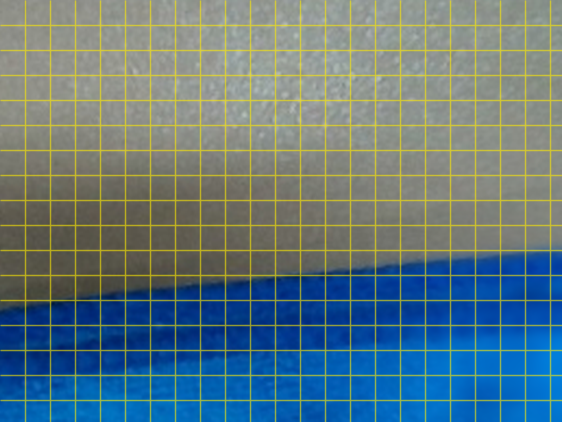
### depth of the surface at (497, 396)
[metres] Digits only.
0.138

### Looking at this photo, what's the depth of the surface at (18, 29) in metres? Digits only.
0.121

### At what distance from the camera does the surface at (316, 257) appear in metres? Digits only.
0.130

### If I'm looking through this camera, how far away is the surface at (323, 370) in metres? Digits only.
0.133

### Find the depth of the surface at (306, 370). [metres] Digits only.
0.133

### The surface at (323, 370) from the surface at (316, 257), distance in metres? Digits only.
0.018

